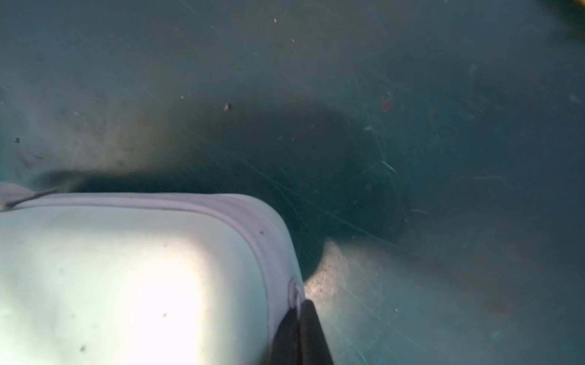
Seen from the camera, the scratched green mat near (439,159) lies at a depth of 10.3 cm.
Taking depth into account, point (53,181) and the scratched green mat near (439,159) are 20.8 cm apart.
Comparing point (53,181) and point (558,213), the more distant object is point (53,181).
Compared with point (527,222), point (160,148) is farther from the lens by 3.0 cm.
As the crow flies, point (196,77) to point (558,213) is 16.1 cm.
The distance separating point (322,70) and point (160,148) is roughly 8.9 cm.
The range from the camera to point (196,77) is 11.9 cm.
